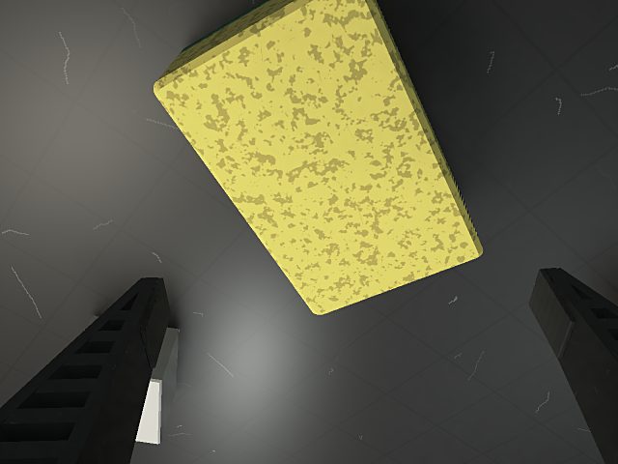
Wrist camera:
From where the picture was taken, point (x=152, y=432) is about 0.254 meters away.
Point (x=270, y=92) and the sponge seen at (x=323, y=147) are 0.023 meters apart.
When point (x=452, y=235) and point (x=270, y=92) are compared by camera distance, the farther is point (x=452, y=235).
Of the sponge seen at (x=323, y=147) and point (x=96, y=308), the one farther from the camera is point (x=96, y=308).
